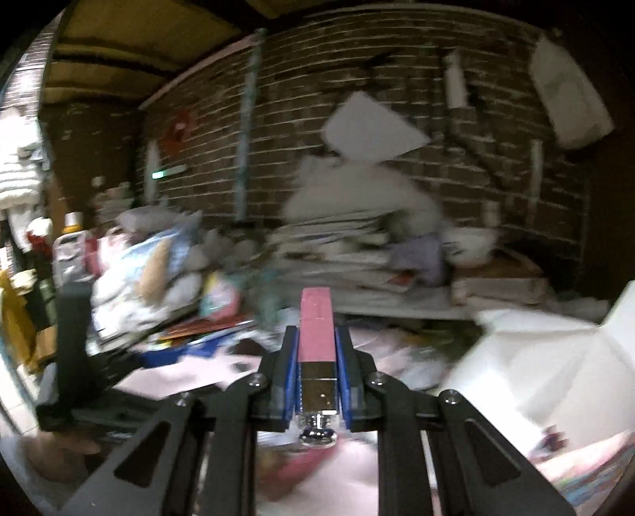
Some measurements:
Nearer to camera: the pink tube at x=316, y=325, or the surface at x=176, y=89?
the pink tube at x=316, y=325

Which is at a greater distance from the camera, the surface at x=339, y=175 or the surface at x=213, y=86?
the surface at x=213, y=86

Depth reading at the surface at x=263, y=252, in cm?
roughly 58.5 centimetres

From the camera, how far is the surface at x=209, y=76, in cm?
roughly 82.6 centimetres

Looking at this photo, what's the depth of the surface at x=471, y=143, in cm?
roughly 51.6 centimetres

